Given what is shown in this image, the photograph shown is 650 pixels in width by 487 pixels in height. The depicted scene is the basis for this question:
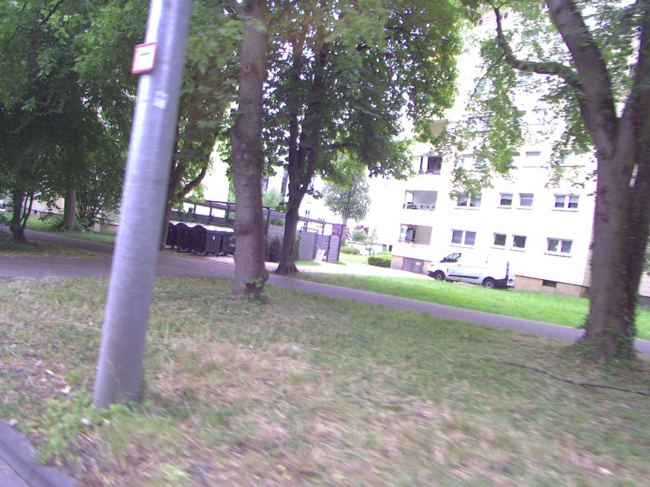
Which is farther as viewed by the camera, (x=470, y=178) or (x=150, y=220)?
(x=470, y=178)

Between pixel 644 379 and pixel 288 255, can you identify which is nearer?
pixel 644 379

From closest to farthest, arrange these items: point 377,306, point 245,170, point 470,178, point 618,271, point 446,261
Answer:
point 618,271, point 245,170, point 377,306, point 470,178, point 446,261

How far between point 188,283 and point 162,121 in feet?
24.8

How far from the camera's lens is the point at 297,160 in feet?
51.6

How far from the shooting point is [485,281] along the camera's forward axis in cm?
2241

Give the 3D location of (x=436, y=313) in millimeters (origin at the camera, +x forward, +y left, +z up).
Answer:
(10314, -2892, -1771)

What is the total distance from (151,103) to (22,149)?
1304 centimetres

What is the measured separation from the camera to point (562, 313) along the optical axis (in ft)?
44.6

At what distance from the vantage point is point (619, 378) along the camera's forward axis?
5.81 metres

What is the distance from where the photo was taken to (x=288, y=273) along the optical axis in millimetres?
15462

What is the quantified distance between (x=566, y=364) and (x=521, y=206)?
21.8 metres

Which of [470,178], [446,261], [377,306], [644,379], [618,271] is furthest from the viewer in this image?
[446,261]

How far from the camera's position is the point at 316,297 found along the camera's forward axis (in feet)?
34.6

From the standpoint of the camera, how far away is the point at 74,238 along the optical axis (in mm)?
19736

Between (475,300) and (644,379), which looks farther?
(475,300)

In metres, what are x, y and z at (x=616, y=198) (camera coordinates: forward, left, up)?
(6.14, -4.53, 0.68)

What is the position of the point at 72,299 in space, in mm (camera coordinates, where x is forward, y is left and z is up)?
(6404, 3976, -858)

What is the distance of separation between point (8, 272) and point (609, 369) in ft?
38.8

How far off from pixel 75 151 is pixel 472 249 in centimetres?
2335

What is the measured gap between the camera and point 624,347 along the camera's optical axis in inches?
248

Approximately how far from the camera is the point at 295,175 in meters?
15.1

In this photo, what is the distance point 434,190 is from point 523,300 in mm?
14668
